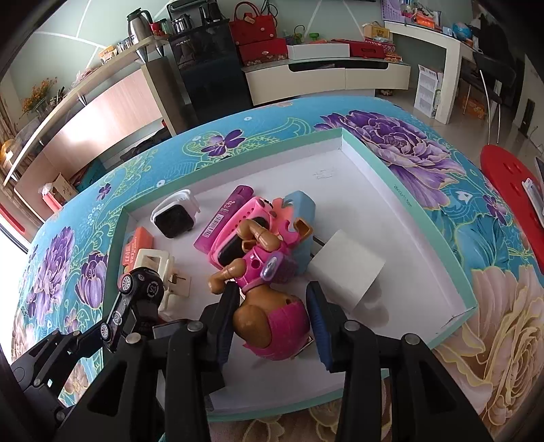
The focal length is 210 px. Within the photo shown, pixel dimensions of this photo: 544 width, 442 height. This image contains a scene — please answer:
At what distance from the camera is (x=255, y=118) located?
308 mm

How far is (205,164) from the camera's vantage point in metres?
0.265

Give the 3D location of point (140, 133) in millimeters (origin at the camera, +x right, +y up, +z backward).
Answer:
(-1004, 774, -1232)

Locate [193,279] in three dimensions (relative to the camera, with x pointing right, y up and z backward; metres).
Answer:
(-0.069, -0.040, -0.173)

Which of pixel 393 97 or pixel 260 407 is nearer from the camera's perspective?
pixel 260 407

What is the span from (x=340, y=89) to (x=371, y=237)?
1422mm

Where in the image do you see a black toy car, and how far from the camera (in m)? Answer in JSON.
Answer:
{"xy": [136, 306], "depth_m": 0.111}

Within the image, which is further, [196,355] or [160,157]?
[160,157]

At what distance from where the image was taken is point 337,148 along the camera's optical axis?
0.233m

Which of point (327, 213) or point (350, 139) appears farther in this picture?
point (350, 139)

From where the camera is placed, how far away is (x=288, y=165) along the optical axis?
0.231 meters

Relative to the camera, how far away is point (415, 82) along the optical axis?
3.651 feet

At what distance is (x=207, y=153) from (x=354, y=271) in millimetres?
255

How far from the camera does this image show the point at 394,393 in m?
0.049

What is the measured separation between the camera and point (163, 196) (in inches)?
8.79

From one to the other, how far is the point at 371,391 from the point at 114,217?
1.133ft

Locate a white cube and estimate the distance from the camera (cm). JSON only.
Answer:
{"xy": [347, 269], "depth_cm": 12.6}

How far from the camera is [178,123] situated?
0.909 metres

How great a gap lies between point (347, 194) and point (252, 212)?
0.330ft

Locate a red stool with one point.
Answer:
(510,177)
